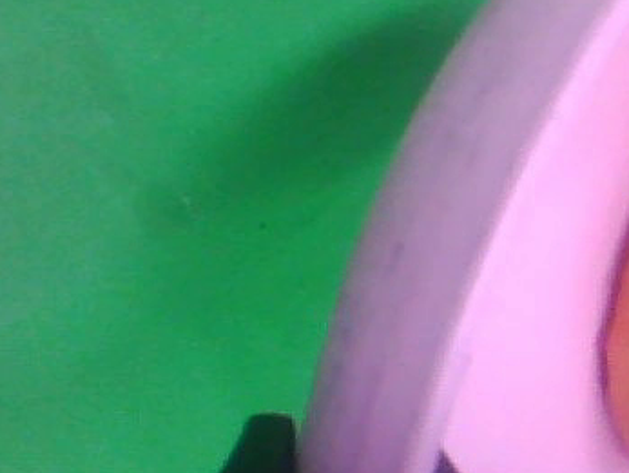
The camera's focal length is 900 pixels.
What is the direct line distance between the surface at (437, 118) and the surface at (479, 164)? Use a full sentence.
The vector from the surface at (437, 118) to the surface at (479, 164) has a length of 0.010 m.
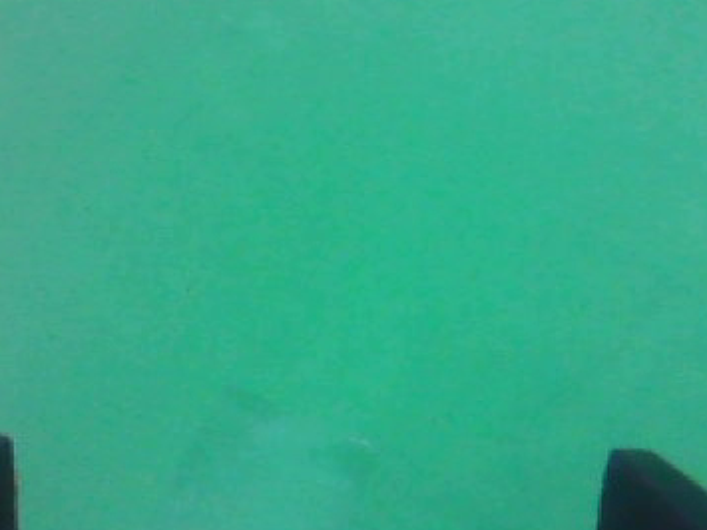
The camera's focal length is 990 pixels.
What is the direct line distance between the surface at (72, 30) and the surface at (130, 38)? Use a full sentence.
The vector from the surface at (72, 30) to the surface at (130, 38) has a length of 0.020 m.
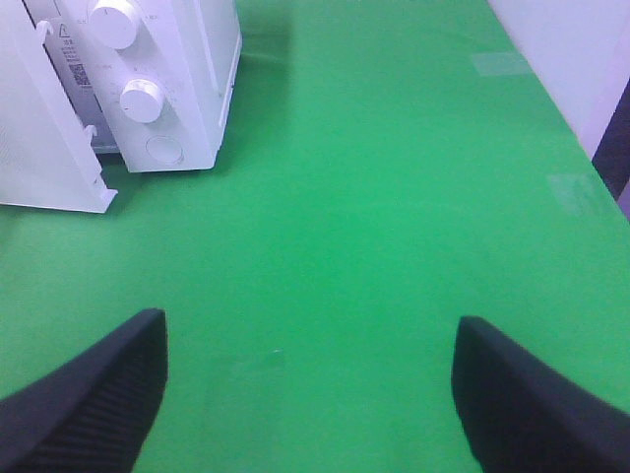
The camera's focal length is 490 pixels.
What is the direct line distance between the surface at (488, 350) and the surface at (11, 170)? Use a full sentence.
The vector from the surface at (488, 350) to the surface at (11, 170) has a length of 0.490 m.
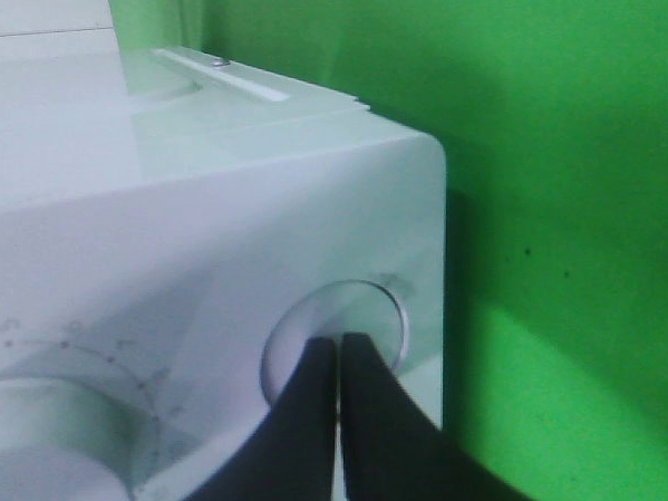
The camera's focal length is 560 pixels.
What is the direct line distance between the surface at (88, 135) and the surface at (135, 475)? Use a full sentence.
The vector from the surface at (88, 135) to the surface at (135, 475) has a length of 0.071 m.
